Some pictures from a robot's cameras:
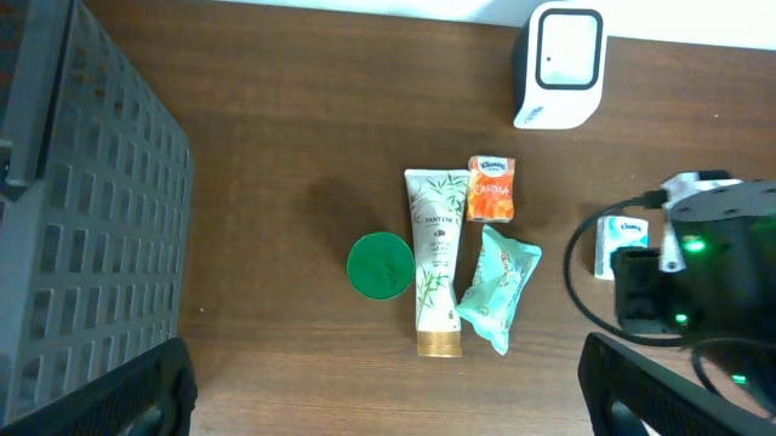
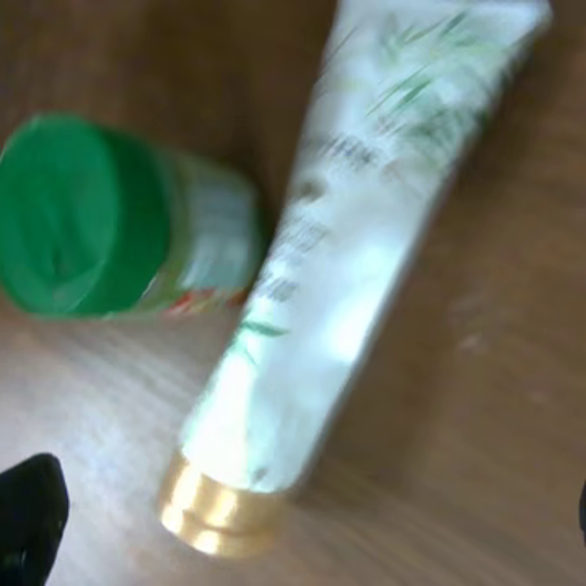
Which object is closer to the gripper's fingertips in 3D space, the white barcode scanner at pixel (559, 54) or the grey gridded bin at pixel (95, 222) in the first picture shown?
grey gridded bin

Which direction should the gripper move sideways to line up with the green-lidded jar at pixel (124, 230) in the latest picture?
left

